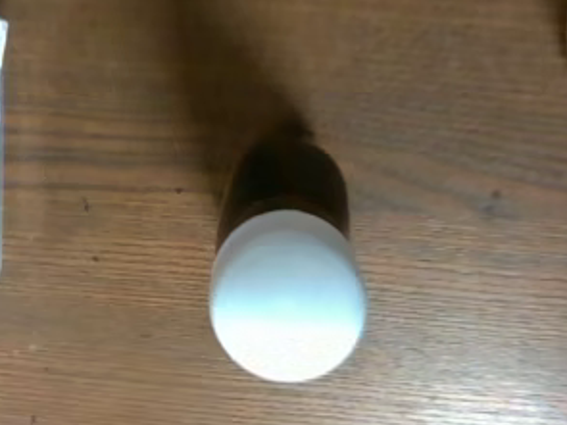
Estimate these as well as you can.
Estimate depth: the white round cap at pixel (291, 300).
The white round cap at pixel (291, 300) sits about 112 millimeters away.
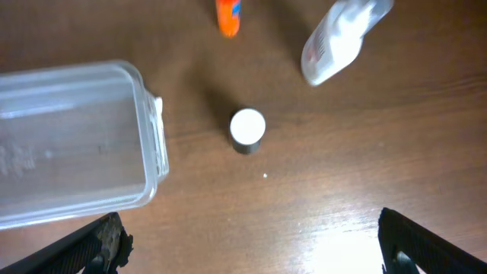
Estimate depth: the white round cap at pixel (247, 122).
The white round cap at pixel (247, 122) sits about 210 millimeters away.
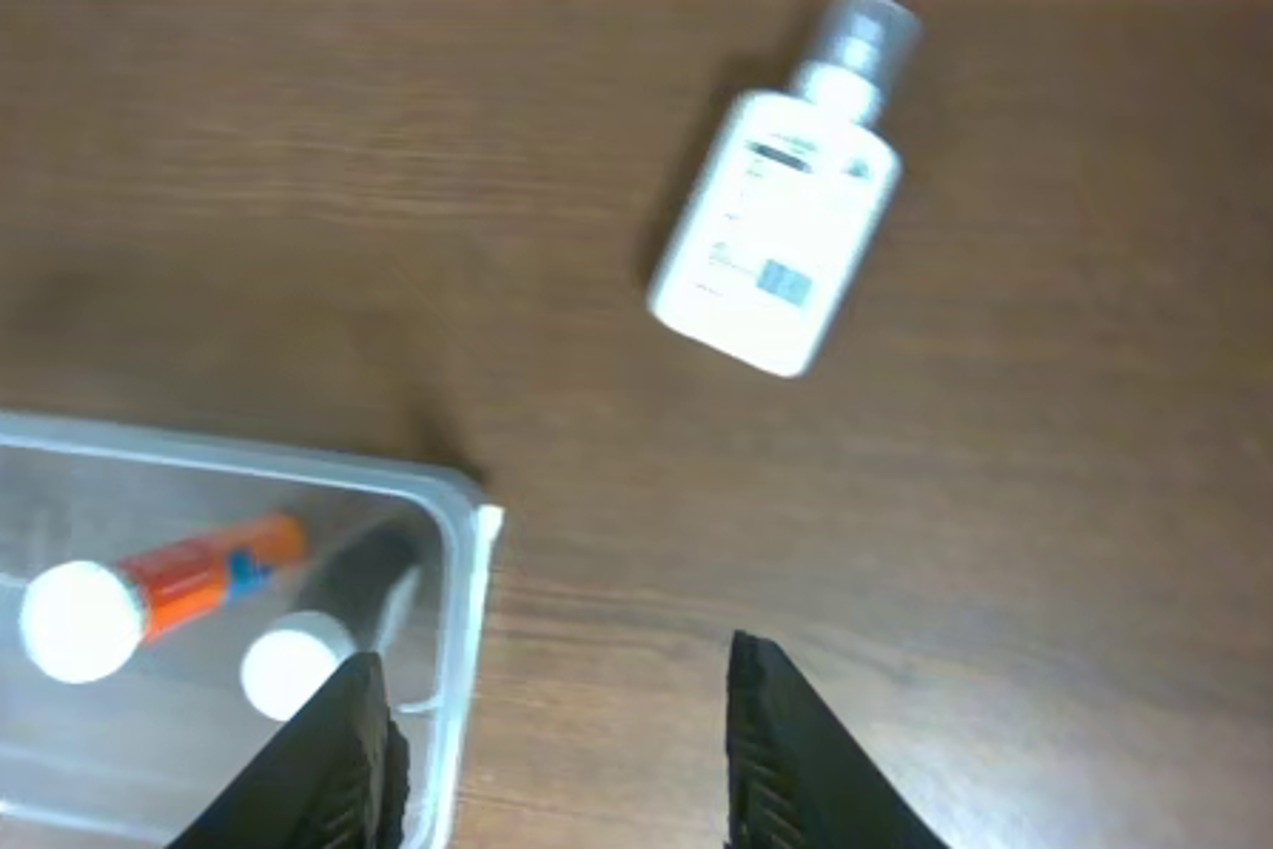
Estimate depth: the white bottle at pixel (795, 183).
The white bottle at pixel (795, 183) sits about 343 millimeters away.
